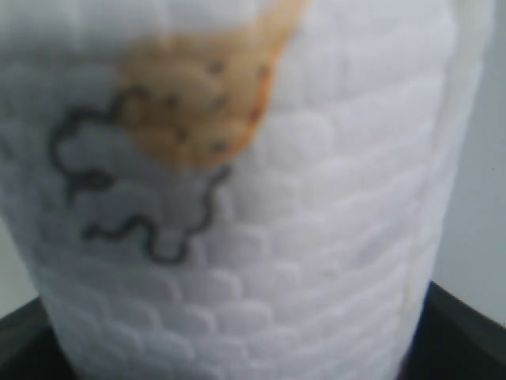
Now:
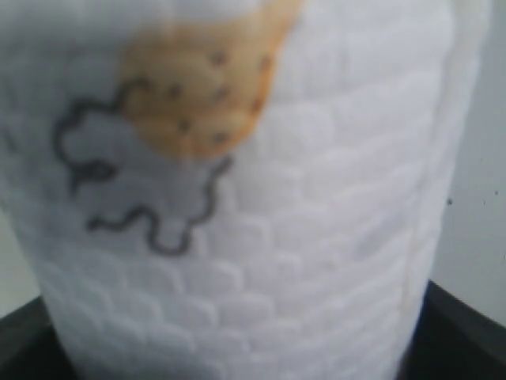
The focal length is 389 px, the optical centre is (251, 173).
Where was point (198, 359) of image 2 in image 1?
moved
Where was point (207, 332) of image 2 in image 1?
moved
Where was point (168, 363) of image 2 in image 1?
on the gripper
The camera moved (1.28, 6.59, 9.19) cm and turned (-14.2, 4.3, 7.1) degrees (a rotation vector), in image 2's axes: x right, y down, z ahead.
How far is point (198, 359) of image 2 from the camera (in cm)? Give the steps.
In image 1: it moved, so can't triangulate
Depth: about 5.8 cm
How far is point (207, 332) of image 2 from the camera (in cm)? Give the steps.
In image 1: it moved, so can't triangulate
Depth: about 5.7 cm
